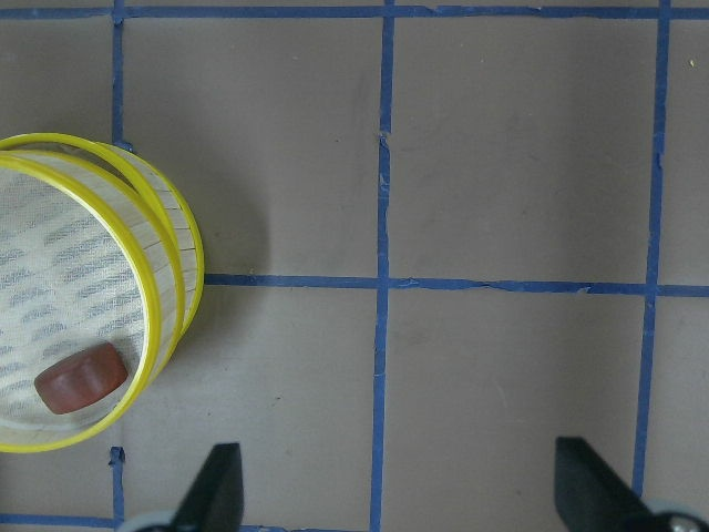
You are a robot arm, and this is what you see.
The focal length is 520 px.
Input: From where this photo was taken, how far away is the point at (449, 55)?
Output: 45.0 centimetres.
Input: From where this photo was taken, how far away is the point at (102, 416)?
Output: 38.7 centimetres.
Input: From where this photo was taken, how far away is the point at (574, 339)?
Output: 46.1 centimetres.
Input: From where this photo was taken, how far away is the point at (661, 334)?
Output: 45.8 centimetres.
